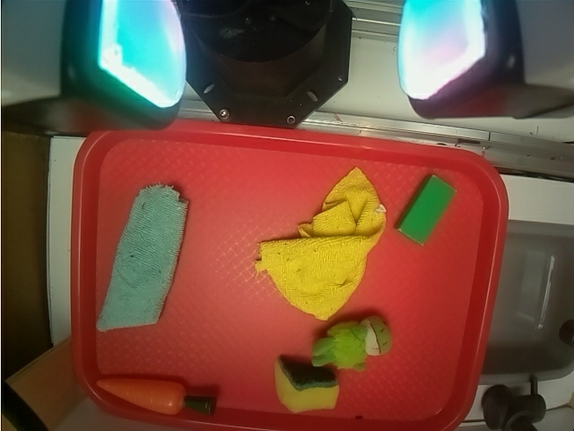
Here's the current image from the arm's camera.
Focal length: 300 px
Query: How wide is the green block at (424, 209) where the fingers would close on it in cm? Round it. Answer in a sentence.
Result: The width of the green block at (424, 209) is 3 centimeters.
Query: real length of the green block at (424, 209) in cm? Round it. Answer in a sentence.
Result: Along its longest axis, the green block at (424, 209) measures 6 centimeters.
